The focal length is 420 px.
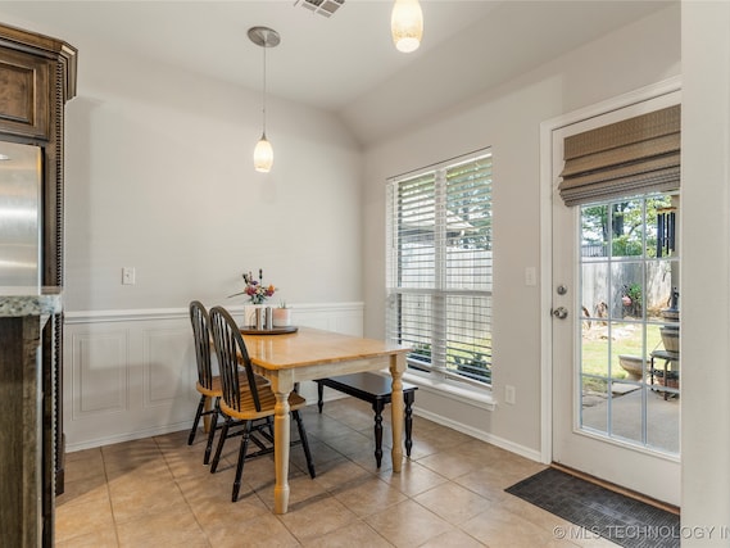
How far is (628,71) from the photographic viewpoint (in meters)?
2.14

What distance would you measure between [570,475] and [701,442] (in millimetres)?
1178

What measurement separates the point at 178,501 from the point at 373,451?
115 cm

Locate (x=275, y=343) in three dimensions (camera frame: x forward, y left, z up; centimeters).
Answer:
(258, 54, -42)

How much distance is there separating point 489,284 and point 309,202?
1766mm

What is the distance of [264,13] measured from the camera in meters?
2.53

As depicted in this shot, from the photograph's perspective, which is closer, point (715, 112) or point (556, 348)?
point (715, 112)

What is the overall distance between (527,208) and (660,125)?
800mm

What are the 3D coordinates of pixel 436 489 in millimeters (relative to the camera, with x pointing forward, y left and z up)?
(2226, -383, -1143)

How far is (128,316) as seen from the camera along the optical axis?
2952 mm

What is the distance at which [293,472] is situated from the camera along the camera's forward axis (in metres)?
2.44

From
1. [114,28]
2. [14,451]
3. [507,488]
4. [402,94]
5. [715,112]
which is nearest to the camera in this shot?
[14,451]

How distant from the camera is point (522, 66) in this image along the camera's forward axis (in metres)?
2.60

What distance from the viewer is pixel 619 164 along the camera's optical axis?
7.09 ft

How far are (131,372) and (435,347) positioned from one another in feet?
7.35

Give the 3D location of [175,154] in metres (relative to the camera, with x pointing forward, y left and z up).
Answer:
(3.16, 1.40, 0.88)

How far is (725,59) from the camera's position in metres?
1.29

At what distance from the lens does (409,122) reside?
139 inches

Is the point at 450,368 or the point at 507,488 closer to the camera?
the point at 507,488

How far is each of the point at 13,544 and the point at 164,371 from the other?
2.47 meters

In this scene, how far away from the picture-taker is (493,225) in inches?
112

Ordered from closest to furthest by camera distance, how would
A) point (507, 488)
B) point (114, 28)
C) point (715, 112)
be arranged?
point (715, 112) < point (507, 488) < point (114, 28)

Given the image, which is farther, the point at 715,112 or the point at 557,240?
the point at 557,240
